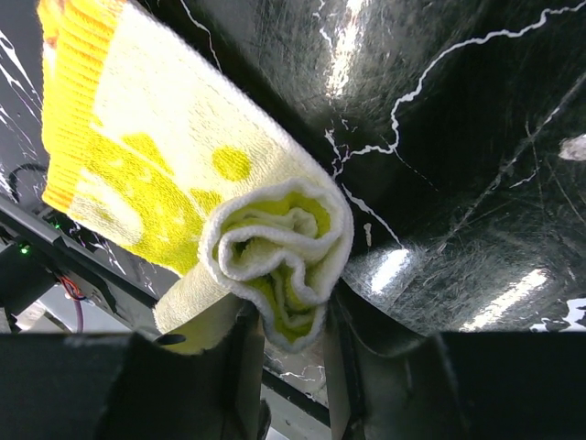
Which is closer to where the photo was taken from, the surface at (180, 126) or the surface at (360, 51)? Tell me briefly.
The surface at (360, 51), by the look of it.
Taking depth into account, what's the distance between the surface at (319, 37) and the surface at (360, 51)? Tell me briefly.
~0.5 inches
Report the depth value at the surface at (301, 210). Tell me briefly.
Estimated at 4.5 inches.
Okay, how far behind the surface at (319, 37) does the surface at (228, 137) sit? Tell me briefly.
Around 1.1 inches deeper.
what is distance of the surface at (179, 37) to the camera
Tell me briefly.
Looks like 4.1 inches.
Camera distance of the surface at (558, 239)? Tell me briefly.
Depth: 3.7 inches.
